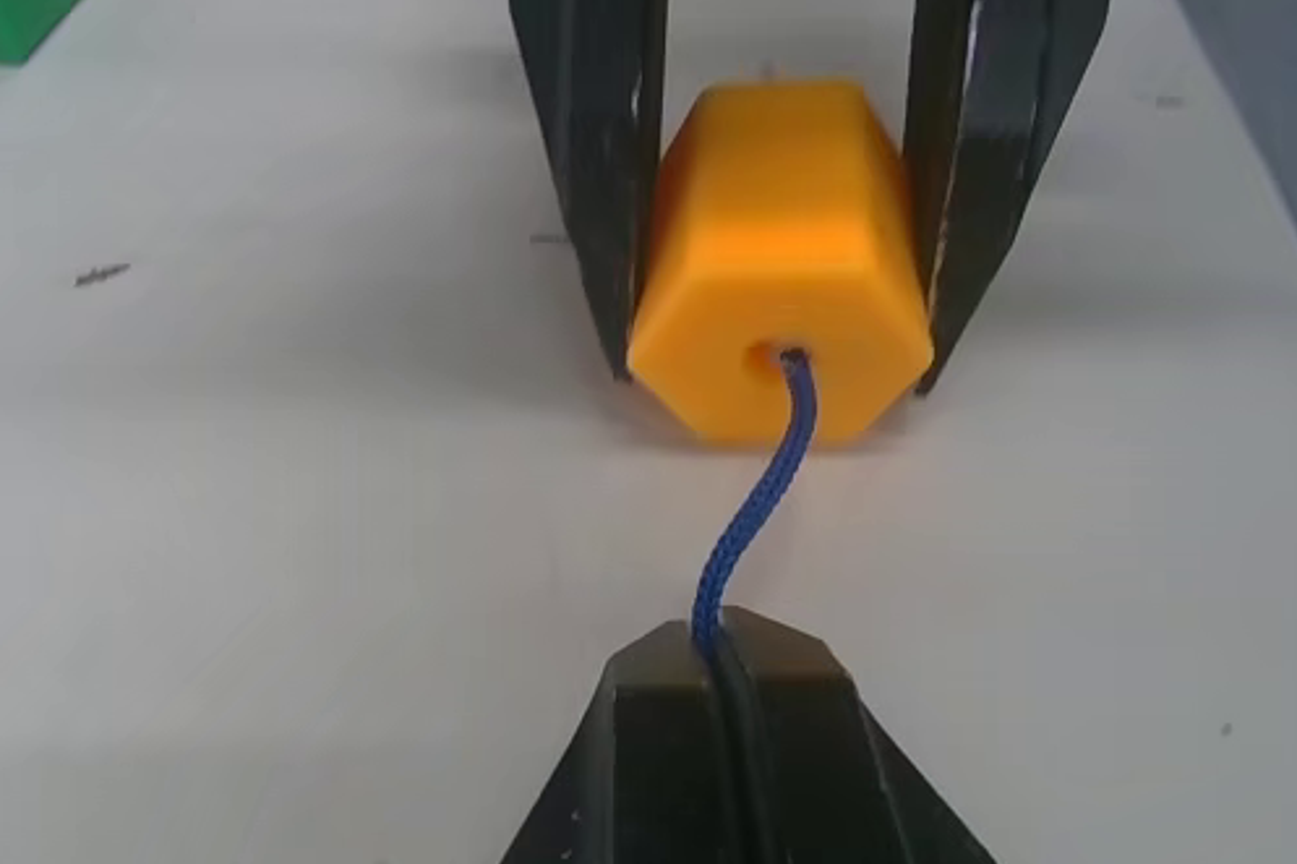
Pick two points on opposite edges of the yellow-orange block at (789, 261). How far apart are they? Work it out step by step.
True size ≈ 2.7 cm
Endpoints: (651, 261), (912, 261)
Size in pixels = 912 - 651 = 261 px
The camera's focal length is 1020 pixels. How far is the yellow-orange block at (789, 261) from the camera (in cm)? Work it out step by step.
Depth = focal length × true size / size in pixels = 1020 × 2.7 / 261 = 10.6 cm
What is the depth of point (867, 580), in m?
0.111
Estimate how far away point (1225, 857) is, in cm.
9.4
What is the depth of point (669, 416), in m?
0.124
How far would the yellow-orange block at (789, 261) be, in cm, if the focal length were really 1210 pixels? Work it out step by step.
Depth = focal length × true size / size in pixels = 1210 × 2.7 / 261 = 12.5 cm
